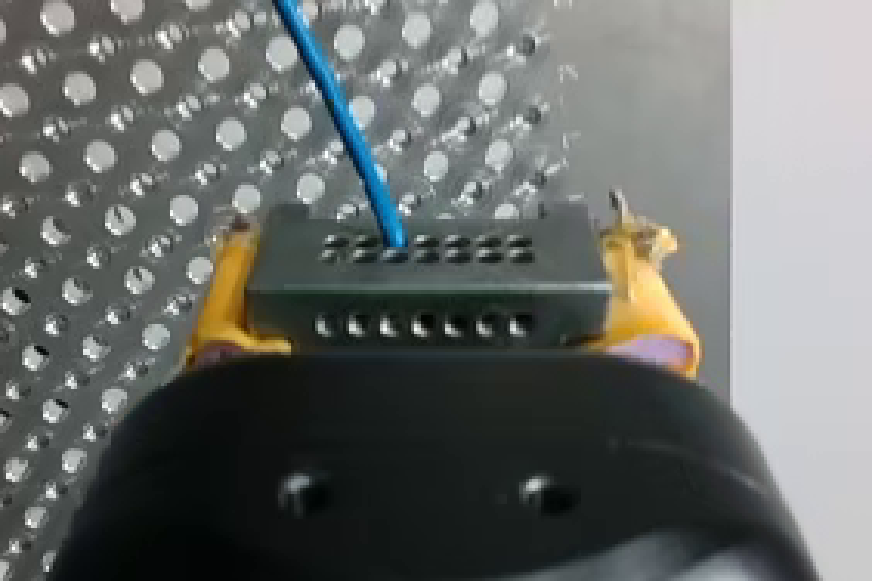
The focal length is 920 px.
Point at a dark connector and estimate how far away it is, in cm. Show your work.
Position in the image: (431, 288)
Endpoints: (248, 278), (607, 278)
Apparent size = 607 − 248 = 359 px
Actual size ≈ 4.7 cm
Depth = focal length × actual size ÷ apparent size = 920 × 4.7 ÷ 359 = 12.0 cm
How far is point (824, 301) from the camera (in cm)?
50.3
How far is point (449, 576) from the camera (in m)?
0.070
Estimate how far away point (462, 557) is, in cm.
7.2
